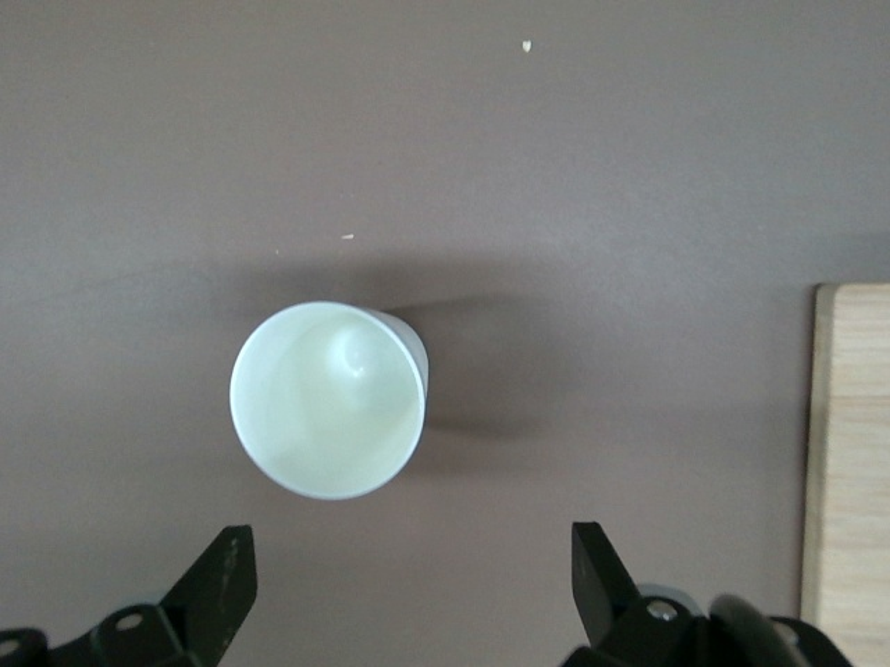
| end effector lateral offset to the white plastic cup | 5.0 cm to the left |
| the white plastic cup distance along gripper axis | 12.0 cm |
